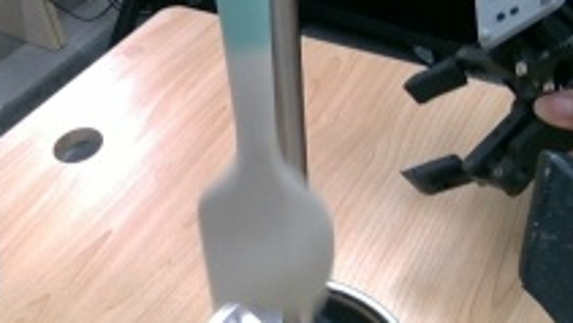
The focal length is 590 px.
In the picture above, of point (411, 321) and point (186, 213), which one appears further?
point (186, 213)

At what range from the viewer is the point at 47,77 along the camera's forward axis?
5.324 ft

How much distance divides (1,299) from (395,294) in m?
0.292

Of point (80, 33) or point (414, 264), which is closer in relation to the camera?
point (414, 264)

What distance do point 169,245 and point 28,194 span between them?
0.151m

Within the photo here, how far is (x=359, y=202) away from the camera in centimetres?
48.4

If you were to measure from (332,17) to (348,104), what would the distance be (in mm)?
1184

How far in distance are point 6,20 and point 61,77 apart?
353 millimetres

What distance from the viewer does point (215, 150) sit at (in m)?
0.534

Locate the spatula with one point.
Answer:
(267, 226)

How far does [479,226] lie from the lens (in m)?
0.463

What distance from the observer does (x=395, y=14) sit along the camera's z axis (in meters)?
1.621

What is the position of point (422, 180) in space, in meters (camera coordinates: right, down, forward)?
(0.085, 0.012, 0.400)

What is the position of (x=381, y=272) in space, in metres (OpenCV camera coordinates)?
(0.065, 0.079, 0.437)

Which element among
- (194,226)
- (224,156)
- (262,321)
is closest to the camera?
(262,321)

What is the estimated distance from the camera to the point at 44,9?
163.8 cm

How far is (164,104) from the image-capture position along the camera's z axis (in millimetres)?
584

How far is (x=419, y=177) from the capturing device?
1.312 feet
